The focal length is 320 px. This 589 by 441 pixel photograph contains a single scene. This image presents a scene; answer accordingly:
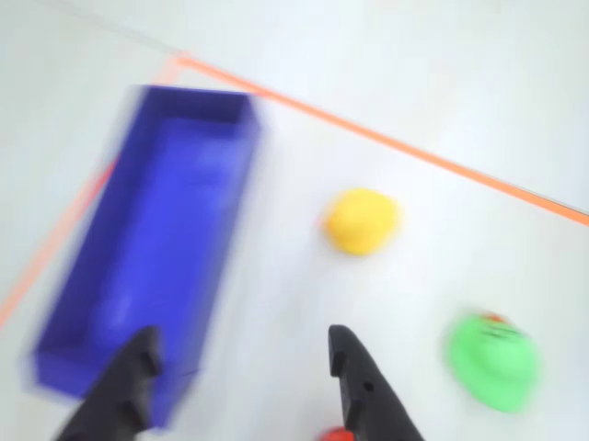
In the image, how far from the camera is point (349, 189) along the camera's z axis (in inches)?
11.93

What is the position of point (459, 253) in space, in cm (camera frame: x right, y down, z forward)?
(15.4, 1.0, 25.9)

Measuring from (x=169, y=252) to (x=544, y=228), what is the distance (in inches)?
12.64

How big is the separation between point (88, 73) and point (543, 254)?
22.61 inches

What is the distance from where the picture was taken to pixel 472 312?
0.238 m

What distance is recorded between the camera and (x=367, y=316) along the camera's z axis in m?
0.252

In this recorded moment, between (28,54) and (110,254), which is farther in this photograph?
(28,54)

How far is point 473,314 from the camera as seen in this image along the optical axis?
23.7 centimetres

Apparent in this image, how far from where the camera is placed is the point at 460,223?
269 mm

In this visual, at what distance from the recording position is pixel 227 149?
0.347 m

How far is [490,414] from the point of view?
210mm

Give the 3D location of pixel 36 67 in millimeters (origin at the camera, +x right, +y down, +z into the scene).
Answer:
(-364, -272, 496)

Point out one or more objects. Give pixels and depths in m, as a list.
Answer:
- yellow duck (361, 221): 0.268 m

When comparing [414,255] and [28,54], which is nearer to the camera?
[414,255]

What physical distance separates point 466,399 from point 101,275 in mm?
308

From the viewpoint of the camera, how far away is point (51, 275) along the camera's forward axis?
0.330 m

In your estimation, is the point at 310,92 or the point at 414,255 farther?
the point at 310,92

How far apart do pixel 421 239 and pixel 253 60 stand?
0.305 meters
